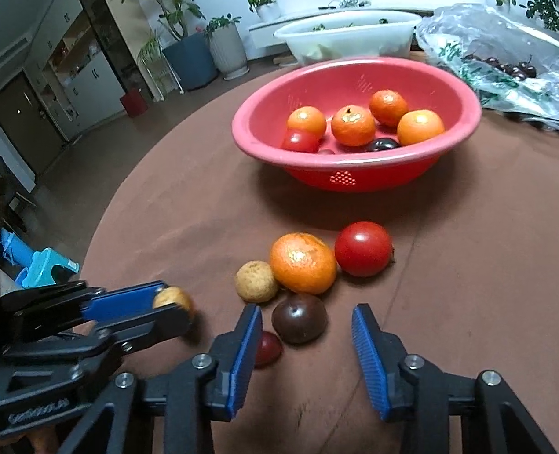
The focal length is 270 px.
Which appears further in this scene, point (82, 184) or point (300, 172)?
point (82, 184)

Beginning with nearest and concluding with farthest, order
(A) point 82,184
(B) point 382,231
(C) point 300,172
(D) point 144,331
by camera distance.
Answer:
(D) point 144,331
(B) point 382,231
(C) point 300,172
(A) point 82,184

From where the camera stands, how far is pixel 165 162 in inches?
13.14

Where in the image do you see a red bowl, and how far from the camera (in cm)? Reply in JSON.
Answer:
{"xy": [260, 144], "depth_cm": 16.5}

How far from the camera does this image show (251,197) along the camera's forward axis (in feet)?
0.736

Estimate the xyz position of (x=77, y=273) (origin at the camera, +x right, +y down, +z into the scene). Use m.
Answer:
(-1.049, 0.214, 1.085)

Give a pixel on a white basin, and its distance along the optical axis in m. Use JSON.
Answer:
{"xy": [348, 37], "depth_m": 0.267}

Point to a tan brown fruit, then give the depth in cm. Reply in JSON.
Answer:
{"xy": [173, 298], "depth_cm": 14.1}

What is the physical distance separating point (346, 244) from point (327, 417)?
8.9 centimetres

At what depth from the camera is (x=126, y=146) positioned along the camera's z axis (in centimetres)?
198.3

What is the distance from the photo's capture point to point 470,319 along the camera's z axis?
0.110m

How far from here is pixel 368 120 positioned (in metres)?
0.203

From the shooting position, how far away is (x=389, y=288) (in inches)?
5.46

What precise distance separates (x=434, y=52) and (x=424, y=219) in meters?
0.229

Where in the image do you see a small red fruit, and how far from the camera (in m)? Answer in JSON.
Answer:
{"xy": [270, 349], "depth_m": 0.126}

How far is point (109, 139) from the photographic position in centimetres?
243.5

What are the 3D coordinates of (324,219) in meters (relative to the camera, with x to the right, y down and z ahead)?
(0.031, -0.005, 0.185)

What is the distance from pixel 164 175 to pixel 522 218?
363 mm

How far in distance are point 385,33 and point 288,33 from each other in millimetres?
187

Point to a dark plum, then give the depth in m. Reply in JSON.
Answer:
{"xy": [300, 318], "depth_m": 0.123}

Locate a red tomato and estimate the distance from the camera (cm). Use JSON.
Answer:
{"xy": [363, 248], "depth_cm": 13.1}

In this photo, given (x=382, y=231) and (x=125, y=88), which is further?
(x=125, y=88)

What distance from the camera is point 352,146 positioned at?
223 millimetres
